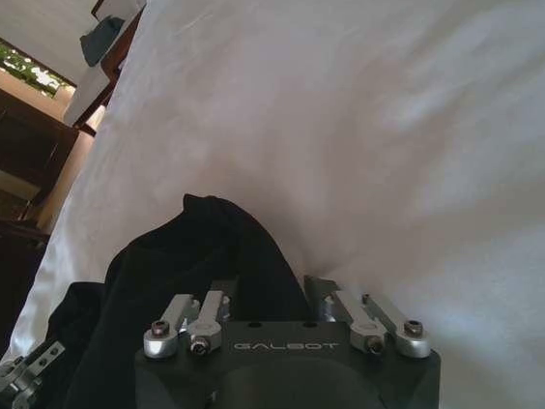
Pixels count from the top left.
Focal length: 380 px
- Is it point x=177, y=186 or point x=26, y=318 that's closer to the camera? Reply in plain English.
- Out of point x=177, y=186 and point x=26, y=318, closest to the camera is point x=177, y=186.
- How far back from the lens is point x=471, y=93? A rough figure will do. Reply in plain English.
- Looking through the camera, point x=471, y=93 is about 186 millimeters away.
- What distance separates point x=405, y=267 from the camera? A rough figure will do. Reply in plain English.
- Point x=405, y=267 appears at a camera distance of 166 millimeters.
